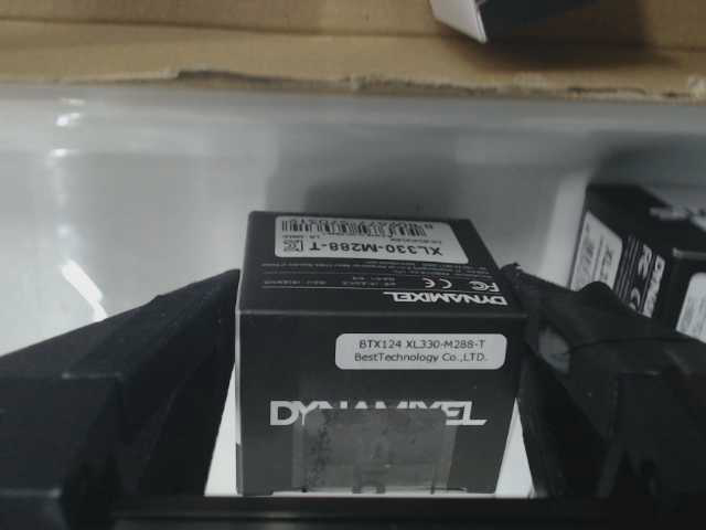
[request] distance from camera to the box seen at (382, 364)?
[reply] 13.5 cm
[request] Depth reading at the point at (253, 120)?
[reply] 17.9 cm
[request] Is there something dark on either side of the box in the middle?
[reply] Yes, dark gripper jaws.
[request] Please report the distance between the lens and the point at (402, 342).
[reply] 13.4 cm
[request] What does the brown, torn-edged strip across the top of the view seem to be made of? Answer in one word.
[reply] Cardboard
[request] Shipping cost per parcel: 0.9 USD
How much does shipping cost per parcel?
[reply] 0.9 USD
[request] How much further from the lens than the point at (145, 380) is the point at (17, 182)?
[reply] 8.6 cm
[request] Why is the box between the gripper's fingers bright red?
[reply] It isn't red; it's black.
